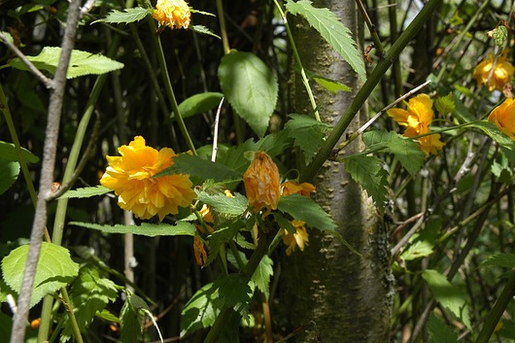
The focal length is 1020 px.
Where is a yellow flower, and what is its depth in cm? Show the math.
Pixel: (144, 182)
Endpoints: (106, 156), (188, 205)
Span in pixels = √((188 - 106)² + (205 - 156)²) = 96 px
Real span ≈ 4.6 cm
Depth = focal length × real span / span in pixels = 1020 × 4.6 / 96 = 48.9 cm
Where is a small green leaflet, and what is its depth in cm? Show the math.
Pixel: (143, 228)
Endpoints: (69, 223), (195, 230)
Span in pixels = √((195 - 69)² + (230 - 223)²) = 126 px
Real span ≈ 6.1 cm
Depth = focal length × real span / span in pixels = 1020 × 6.1 / 126 = 49.4 cm
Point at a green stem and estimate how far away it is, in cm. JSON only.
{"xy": [159, 53], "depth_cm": 51.0}
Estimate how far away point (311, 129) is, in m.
0.48
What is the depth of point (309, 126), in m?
0.48
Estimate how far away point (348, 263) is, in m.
0.58
